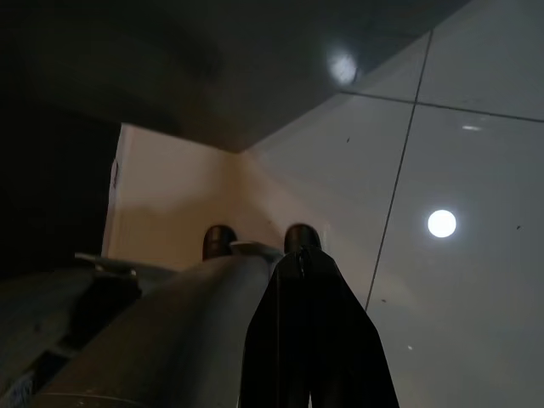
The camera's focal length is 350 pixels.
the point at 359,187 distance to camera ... 60.0 cm.
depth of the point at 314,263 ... 9.2 cm.
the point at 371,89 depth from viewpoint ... 59.3 cm.
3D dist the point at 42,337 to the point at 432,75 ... 64.3 cm.
